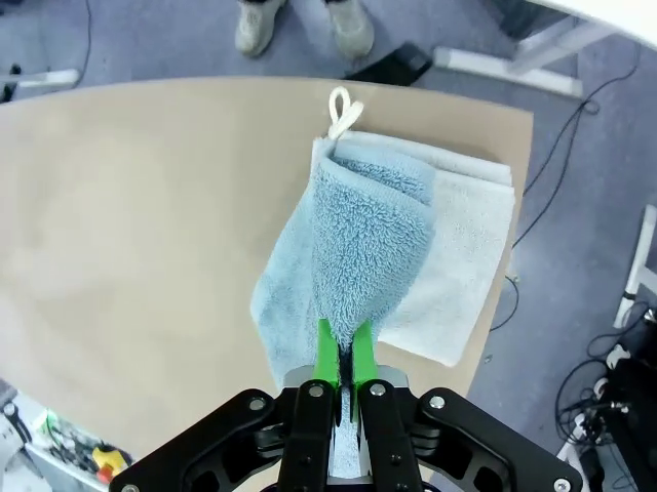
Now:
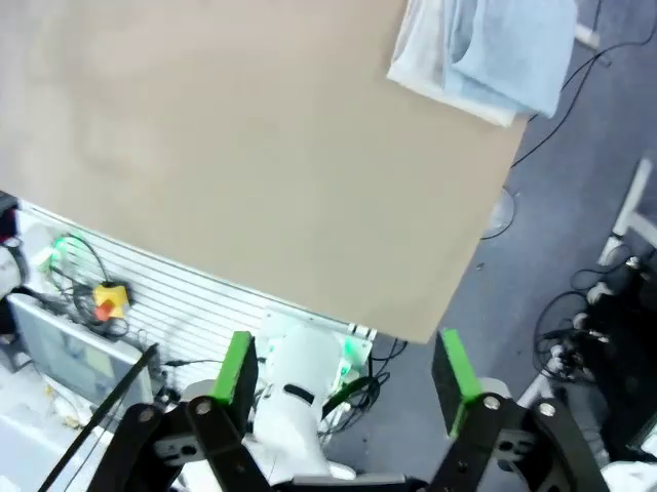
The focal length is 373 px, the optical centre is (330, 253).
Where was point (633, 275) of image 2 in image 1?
[652, 328]
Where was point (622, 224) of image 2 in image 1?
[633, 283]
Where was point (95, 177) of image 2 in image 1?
[59, 384]
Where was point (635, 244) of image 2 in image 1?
[649, 299]
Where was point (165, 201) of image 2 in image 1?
[123, 416]
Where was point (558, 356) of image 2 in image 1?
[583, 424]
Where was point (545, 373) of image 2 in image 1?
[571, 441]
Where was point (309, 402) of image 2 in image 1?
out of view
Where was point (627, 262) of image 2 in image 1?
[645, 316]
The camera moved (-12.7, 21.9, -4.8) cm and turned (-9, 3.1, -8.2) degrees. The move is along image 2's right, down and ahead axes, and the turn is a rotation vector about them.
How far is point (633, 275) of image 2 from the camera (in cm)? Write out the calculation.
Match in image 1: (652, 328)
Lens distortion: too large to triangulate
Estimated depth: about 130.7 cm
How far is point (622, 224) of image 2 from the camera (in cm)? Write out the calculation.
Match in image 1: (633, 283)
Lens distortion: too large to triangulate
Estimated depth: about 121.9 cm
